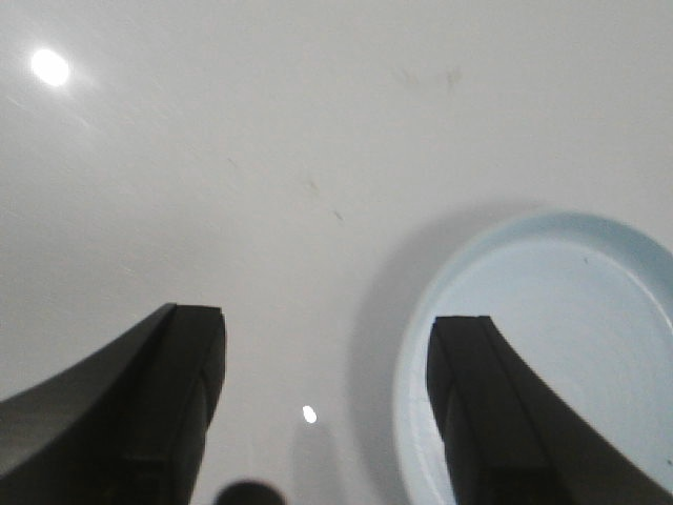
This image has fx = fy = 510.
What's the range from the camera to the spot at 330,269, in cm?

The spot at 330,269 appears at a camera distance of 24.0 cm.

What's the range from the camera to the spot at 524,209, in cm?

The spot at 524,209 appears at a camera distance of 26.1 cm.

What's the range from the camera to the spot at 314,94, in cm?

The spot at 314,94 appears at a camera distance of 24.5 cm.

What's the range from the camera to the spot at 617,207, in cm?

The spot at 617,207 appears at a camera distance of 27.3 cm.

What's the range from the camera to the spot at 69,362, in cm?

The spot at 69,362 appears at a camera distance of 21.6 cm.

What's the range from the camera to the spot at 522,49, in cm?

The spot at 522,49 appears at a camera distance of 26.9 cm.

